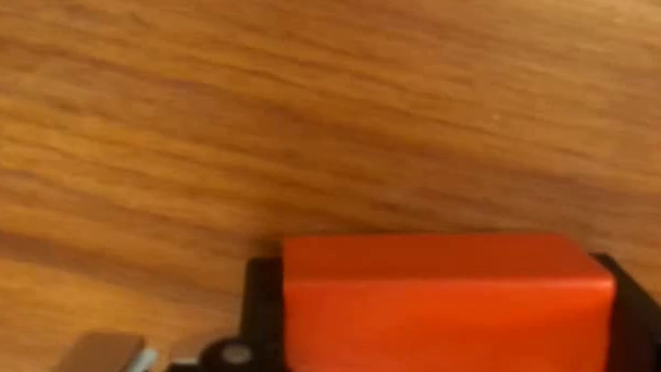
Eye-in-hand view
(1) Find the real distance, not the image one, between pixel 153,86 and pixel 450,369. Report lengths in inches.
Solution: 3.1 inches
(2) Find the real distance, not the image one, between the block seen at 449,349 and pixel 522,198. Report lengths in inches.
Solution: 1.6 inches
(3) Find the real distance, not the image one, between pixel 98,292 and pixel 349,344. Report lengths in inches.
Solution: 2.4 inches
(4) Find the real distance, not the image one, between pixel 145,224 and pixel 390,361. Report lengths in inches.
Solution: 2.4 inches
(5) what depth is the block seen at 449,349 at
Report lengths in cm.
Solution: 14.4 centimeters
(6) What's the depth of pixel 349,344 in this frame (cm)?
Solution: 14.2 centimeters
